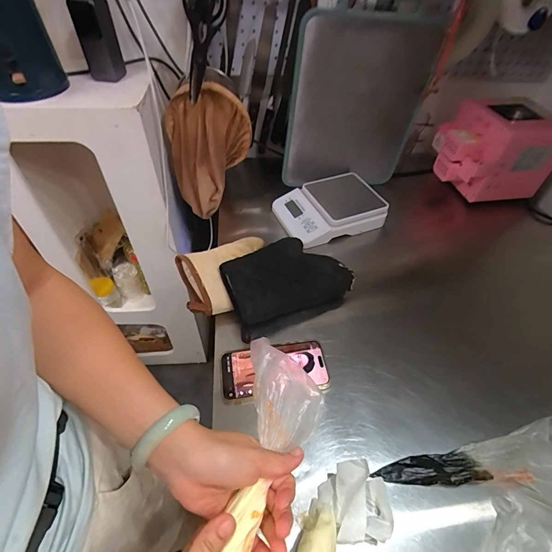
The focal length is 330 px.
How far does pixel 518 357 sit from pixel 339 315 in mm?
515

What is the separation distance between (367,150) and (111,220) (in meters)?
0.77

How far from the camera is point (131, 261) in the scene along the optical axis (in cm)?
109.5

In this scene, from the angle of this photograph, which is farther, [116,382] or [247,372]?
[247,372]

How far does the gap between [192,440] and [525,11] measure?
0.87m

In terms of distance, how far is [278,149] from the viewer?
91.2 cm

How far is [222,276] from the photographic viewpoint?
0.58 m

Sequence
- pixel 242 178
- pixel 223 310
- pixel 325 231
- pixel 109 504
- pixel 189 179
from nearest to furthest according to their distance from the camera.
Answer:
pixel 109 504 < pixel 223 310 < pixel 325 231 < pixel 189 179 < pixel 242 178

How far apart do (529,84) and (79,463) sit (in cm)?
111.2

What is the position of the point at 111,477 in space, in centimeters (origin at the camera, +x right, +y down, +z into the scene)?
(-16.6, 20.4, 33.7)

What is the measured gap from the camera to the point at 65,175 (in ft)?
3.13

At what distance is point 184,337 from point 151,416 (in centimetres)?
84.7

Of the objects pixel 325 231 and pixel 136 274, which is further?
pixel 136 274

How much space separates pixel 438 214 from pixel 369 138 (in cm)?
27.6

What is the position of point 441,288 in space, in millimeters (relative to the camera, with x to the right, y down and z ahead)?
(479, 35, 966)

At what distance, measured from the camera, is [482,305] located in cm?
90.4

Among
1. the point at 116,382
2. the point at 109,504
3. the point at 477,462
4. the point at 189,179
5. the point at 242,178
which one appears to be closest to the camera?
the point at 116,382

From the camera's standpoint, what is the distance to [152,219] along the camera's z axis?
2.541 feet

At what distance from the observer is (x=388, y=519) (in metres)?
0.38

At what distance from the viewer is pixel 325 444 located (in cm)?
44.6

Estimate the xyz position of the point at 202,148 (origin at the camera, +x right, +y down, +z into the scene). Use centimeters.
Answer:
(-16.5, -28.7, 74.8)

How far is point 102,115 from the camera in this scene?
618 mm
